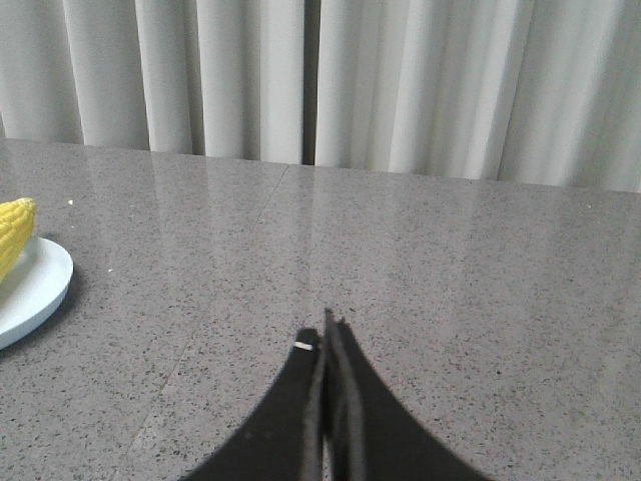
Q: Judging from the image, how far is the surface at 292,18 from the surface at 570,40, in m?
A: They're about 0.369 metres apart.
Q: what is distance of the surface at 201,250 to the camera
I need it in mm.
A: It's roughly 510 millimetres from the lens.
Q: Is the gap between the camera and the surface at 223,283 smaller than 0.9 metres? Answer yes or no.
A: Yes
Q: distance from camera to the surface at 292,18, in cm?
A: About 66.9 centimetres.
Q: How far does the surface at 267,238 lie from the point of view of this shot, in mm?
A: The depth is 539 millimetres.
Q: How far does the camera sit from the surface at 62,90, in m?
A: I'd say 0.787 metres.
